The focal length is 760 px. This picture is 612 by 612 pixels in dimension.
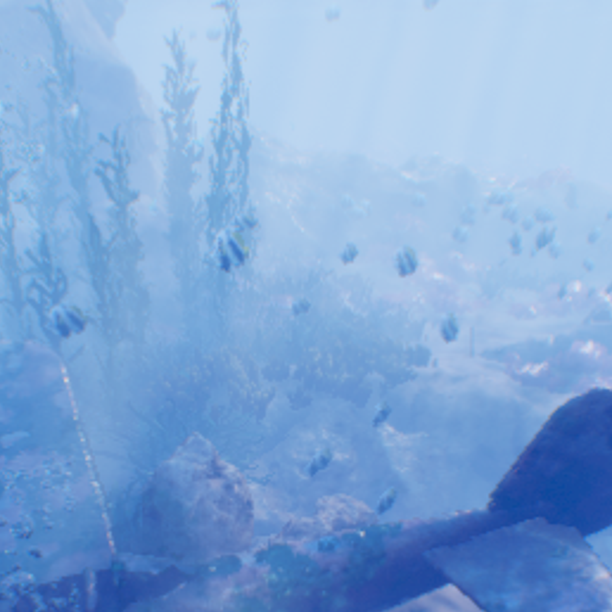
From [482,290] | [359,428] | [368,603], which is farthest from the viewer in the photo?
[482,290]

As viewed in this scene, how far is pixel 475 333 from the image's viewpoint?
23.6 m

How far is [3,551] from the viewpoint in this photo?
9.77 m

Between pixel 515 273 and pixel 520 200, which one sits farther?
pixel 520 200

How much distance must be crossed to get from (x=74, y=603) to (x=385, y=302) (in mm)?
17374

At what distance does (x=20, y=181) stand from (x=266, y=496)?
18206mm

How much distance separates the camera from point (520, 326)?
81.0 ft

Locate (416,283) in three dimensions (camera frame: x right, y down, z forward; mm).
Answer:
(3830, -494, 27723)

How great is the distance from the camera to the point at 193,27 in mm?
77222

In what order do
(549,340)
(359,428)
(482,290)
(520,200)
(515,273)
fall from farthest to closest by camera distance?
(520,200) → (515,273) → (482,290) → (549,340) → (359,428)

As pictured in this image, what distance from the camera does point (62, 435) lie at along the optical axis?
11.5m

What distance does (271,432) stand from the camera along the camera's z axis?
610 inches

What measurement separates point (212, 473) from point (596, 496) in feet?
15.3

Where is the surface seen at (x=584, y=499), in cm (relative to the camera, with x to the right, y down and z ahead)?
(312, 222, 841)

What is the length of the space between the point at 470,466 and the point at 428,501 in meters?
1.79

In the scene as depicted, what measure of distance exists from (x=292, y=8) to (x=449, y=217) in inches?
1367

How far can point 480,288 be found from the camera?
2800 centimetres

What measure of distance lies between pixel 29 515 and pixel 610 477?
25.1 ft

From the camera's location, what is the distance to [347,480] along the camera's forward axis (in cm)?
1486

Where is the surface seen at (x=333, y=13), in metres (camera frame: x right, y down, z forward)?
(0.86, -9.86, 29.63)

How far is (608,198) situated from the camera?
34.2m

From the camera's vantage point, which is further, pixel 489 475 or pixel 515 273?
pixel 515 273

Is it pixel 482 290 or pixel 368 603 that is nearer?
pixel 368 603
